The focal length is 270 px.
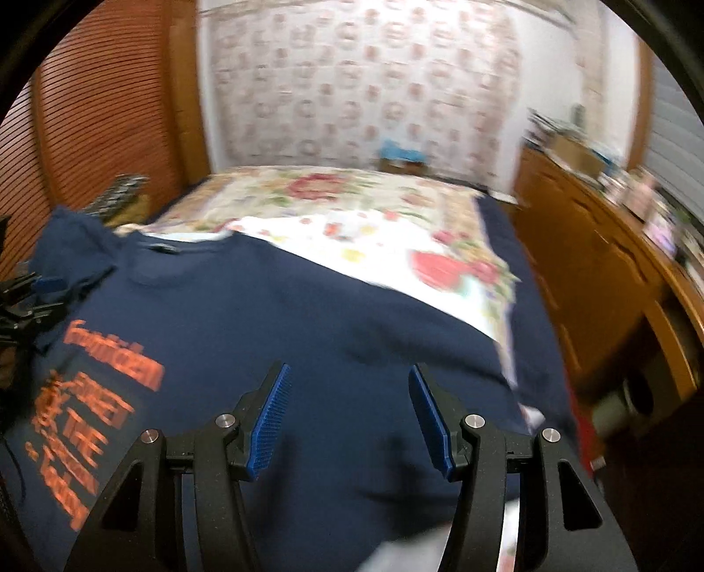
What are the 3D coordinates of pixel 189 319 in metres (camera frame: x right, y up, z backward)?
(-0.124, -0.014, -0.187)

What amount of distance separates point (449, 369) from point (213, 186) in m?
1.265

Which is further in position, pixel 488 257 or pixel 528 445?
pixel 488 257

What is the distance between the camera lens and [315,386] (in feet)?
0.505

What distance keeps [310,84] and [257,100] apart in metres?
0.415

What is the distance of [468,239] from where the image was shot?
2.551ft

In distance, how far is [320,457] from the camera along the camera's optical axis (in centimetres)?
12.4

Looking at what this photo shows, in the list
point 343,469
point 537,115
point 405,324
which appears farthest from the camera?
point 537,115

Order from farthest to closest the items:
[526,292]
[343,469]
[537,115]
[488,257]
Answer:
[537,115]
[488,257]
[526,292]
[343,469]

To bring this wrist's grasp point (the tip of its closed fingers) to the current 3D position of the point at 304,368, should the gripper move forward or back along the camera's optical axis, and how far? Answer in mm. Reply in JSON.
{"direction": "forward", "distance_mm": 32}

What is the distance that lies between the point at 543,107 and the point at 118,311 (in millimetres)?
2214

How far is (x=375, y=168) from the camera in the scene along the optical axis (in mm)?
1774

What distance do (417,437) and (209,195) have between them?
1197 millimetres

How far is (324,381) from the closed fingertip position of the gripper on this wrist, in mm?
33

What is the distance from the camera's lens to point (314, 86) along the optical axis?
1413 mm

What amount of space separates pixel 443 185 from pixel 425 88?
2.775 feet

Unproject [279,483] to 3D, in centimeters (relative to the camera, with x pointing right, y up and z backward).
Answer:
(-3.6, -9.3, -11.3)

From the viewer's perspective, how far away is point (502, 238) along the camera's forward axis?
2.600ft

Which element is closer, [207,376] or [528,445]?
[528,445]

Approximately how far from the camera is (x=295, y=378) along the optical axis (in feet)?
0.514

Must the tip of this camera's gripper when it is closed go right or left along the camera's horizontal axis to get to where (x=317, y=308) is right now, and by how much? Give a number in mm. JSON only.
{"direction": "left", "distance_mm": 23}

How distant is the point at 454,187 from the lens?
3.668 feet

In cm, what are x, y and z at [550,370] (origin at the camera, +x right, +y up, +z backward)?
(40.1, -13.9, -42.5)

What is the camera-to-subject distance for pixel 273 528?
0.094 meters

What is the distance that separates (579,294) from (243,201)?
1.481 meters

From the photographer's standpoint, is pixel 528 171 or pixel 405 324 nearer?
pixel 405 324

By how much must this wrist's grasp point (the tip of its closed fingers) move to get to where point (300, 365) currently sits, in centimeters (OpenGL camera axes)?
(-3.1, -0.3, -3.3)
